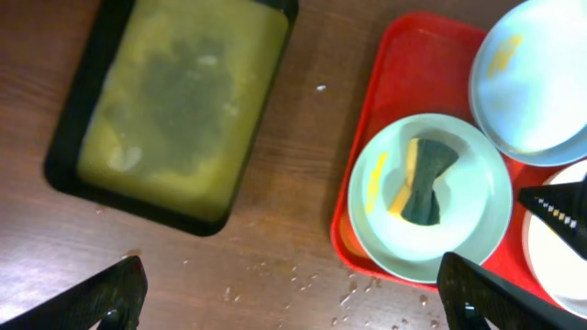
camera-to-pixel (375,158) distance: 33.9cm
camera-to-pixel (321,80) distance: 34.5cm
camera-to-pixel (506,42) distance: 33.6cm
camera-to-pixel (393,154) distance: 34.3cm
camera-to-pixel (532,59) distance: 34.5cm
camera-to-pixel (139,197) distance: 32.4cm
